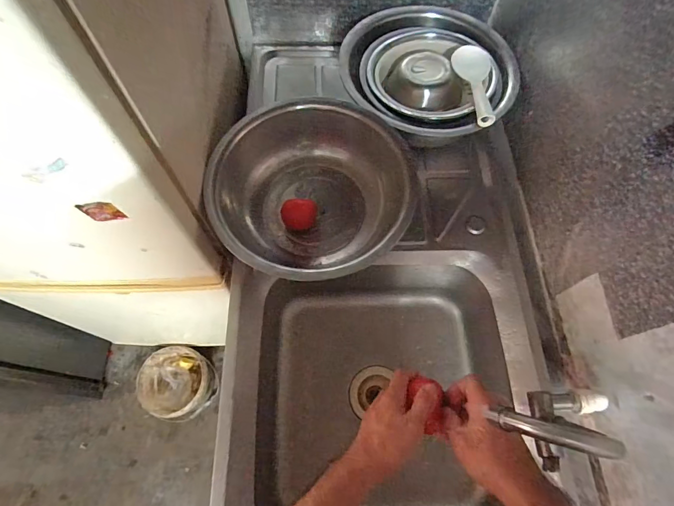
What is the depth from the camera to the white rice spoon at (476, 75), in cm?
67.6
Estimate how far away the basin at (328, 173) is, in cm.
64.3
